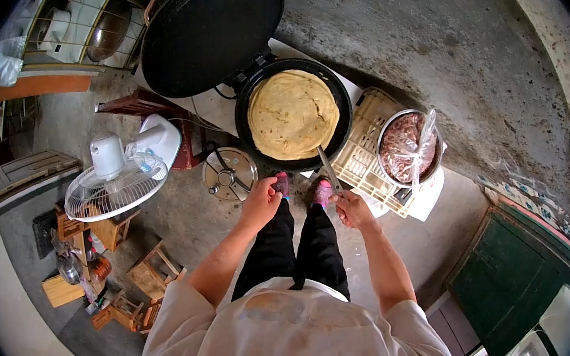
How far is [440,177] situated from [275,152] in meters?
0.822

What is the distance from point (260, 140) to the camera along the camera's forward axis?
59.1 cm

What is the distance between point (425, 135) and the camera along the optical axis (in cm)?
49.4

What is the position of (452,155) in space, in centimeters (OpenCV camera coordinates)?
(71.3, -10.9, 71.1)

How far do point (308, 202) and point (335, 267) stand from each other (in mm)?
536

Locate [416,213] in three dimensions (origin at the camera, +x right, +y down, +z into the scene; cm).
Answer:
(60.4, 15.8, 84.2)

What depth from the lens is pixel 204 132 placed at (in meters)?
1.048

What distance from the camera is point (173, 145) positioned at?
82.5 centimetres

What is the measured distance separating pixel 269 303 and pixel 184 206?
3.740 ft

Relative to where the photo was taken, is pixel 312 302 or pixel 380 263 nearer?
pixel 312 302

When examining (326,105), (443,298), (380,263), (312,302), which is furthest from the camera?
(443,298)

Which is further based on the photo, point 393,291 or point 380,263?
point 380,263

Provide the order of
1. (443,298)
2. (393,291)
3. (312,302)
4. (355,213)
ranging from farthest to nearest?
(443,298)
(355,213)
(393,291)
(312,302)

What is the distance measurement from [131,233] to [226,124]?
1331 mm

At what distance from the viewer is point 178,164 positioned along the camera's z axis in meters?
0.908

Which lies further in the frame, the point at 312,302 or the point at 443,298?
the point at 443,298

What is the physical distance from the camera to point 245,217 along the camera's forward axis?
17.03 inches

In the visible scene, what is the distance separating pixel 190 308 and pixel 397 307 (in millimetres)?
355

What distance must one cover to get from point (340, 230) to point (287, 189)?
46.9 centimetres

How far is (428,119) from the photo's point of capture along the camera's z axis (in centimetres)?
47.1

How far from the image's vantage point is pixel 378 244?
436 millimetres

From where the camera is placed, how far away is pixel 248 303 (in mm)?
295

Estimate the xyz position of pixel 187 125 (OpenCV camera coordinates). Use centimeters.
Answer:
(-42.1, -23.0, 85.1)
